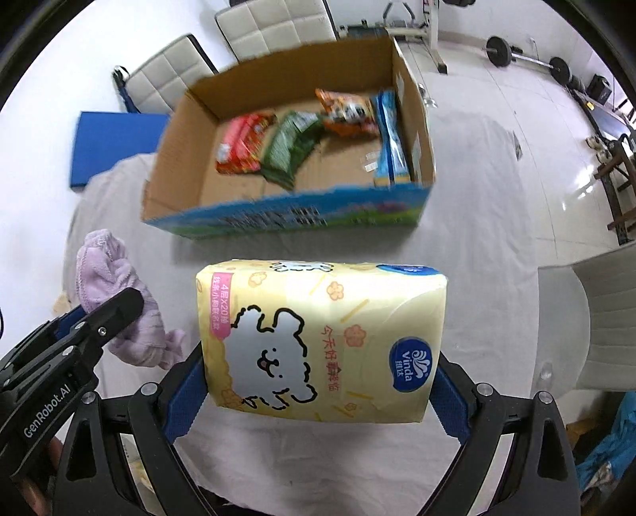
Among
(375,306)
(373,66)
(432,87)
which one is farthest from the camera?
(432,87)

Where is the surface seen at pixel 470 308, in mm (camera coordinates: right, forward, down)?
(177, 244, 44)

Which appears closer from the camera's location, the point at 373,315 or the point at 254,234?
the point at 373,315

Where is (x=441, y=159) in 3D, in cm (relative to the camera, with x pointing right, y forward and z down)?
(16.8, 27.8, -15.1)

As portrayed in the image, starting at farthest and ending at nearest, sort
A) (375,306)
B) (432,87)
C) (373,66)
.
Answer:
1. (432,87)
2. (373,66)
3. (375,306)

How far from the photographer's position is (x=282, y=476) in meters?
0.249

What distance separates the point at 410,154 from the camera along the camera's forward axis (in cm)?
25.0

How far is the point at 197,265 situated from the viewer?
33.3 centimetres

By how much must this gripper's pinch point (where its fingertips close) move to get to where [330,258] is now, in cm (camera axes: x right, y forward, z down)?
(1.3, 16.2, -5.1)

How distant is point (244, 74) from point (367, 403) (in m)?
0.414

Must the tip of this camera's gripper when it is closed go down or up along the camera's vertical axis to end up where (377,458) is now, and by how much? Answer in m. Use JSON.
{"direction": "down", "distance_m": 0.198}

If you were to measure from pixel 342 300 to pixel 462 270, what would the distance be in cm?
23.8

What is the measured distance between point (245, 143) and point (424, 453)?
484mm

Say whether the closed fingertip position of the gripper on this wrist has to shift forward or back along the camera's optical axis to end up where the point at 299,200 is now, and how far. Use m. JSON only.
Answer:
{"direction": "forward", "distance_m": 0.076}

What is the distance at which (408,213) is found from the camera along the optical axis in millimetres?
236

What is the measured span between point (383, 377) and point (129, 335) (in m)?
0.140

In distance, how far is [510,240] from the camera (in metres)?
0.241

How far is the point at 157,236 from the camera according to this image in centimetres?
36.7

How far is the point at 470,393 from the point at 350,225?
237mm

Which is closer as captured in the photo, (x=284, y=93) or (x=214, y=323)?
(x=214, y=323)

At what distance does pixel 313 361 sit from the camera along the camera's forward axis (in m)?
0.081

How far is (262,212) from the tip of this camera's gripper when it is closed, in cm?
15.6

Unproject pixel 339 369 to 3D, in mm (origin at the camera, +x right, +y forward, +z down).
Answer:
(7, 80, 34)

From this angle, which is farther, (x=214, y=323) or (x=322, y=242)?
(x=322, y=242)

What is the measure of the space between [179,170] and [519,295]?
49.5cm

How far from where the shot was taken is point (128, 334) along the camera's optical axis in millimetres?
110

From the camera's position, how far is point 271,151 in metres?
0.287
